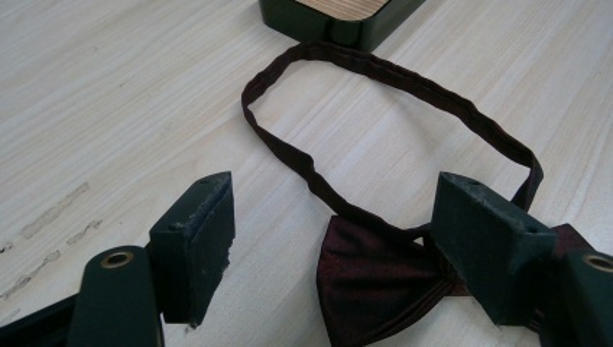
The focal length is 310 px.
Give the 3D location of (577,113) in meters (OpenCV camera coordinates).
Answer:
(0.155, -0.034, 0.177)

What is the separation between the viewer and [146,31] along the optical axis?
0.797 ft

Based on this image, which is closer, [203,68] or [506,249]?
[506,249]

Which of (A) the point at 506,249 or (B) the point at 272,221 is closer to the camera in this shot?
(A) the point at 506,249

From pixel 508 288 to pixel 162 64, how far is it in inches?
9.24

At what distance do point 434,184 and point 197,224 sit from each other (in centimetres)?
12.5

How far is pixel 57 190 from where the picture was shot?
172 mm

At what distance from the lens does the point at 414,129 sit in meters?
0.18

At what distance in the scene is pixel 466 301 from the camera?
0.13 metres

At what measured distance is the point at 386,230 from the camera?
0.14m

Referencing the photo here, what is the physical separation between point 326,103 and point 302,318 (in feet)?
0.40

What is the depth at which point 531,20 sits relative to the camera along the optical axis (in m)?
0.22

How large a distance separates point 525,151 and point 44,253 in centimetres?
24.4

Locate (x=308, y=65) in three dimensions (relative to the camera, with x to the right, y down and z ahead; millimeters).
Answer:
(2, -72, 211)

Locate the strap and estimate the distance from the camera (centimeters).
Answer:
[418,87], 18.8 centimeters

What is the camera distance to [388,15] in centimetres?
20.0

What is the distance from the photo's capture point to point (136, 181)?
172 millimetres

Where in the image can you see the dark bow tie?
[383, 285]

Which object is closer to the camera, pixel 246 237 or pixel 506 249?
pixel 506 249
